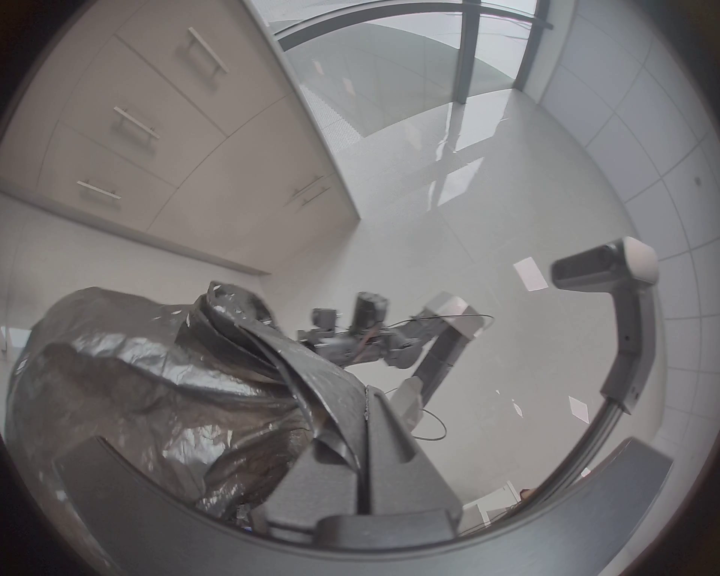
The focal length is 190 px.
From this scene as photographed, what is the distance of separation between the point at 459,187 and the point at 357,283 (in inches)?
33.72

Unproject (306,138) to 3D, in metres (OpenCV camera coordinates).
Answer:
(-0.174, -0.484, 0.519)

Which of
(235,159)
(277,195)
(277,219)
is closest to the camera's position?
(235,159)

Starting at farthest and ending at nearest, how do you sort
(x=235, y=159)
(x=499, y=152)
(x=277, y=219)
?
1. (x=499, y=152)
2. (x=277, y=219)
3. (x=235, y=159)

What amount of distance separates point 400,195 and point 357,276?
1.827ft

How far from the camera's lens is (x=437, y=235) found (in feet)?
3.332

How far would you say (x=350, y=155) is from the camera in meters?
1.200

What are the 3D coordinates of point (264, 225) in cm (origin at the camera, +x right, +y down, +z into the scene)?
(-42.4, -28.0, 78.6)

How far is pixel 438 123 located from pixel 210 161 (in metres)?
1.491

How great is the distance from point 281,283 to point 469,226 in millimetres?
1175

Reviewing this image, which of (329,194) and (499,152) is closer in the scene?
(329,194)

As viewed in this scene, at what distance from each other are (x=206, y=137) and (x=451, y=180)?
1.220m

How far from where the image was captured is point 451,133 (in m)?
1.074

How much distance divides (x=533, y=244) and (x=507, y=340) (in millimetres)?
580

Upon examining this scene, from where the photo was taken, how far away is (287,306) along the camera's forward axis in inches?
45.15

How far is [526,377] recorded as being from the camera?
808mm

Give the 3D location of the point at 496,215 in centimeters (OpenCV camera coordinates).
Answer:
(80.0, -43.0, 95.5)

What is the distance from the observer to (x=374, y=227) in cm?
109.6

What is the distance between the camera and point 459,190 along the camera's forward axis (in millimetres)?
1018

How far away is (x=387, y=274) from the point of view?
1.047 meters

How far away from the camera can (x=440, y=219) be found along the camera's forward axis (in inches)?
40.24

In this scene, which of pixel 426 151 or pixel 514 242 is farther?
pixel 426 151

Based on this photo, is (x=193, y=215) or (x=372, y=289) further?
(x=372, y=289)
